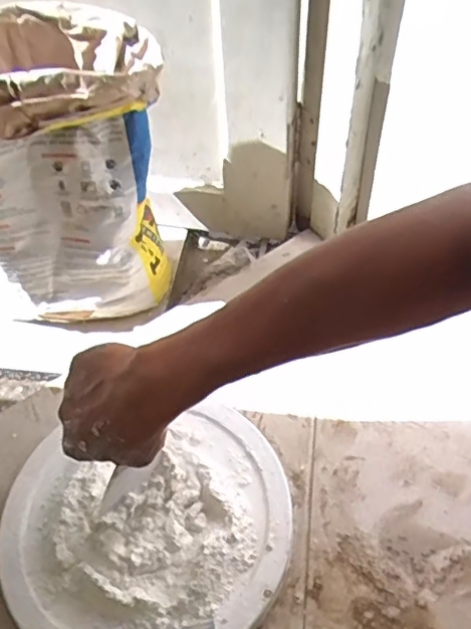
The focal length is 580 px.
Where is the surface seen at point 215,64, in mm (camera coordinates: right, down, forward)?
(-27, -337, 768)

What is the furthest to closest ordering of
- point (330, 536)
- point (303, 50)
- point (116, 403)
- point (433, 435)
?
point (303, 50) > point (433, 435) > point (330, 536) > point (116, 403)

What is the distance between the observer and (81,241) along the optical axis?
0.769 metres

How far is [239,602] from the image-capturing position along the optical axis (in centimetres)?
56.9

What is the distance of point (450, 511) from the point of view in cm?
64.3

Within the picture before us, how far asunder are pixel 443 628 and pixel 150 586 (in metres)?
0.287

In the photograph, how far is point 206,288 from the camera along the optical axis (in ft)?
2.899

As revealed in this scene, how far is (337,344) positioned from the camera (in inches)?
15.30

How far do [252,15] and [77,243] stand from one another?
1.202 ft

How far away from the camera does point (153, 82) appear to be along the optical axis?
0.667 metres

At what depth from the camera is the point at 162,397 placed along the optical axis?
0.380 m

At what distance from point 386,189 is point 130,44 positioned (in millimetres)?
386

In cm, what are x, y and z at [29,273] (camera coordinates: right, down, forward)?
(-28.4, -5.7, 79.4)

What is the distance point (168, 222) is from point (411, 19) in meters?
0.544

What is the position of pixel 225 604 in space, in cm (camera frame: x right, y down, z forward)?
(-1.0, 28.1, 57.0)

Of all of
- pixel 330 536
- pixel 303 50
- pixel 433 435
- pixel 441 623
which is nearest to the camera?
pixel 441 623

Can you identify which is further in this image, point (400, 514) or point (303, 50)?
point (303, 50)

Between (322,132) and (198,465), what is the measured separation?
494 mm

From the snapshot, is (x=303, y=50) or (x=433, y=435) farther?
(x=303, y=50)

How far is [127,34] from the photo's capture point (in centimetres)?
68.5

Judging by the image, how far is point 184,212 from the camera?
1.004 meters

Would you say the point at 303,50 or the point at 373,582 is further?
the point at 303,50

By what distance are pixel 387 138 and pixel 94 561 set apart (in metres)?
0.620
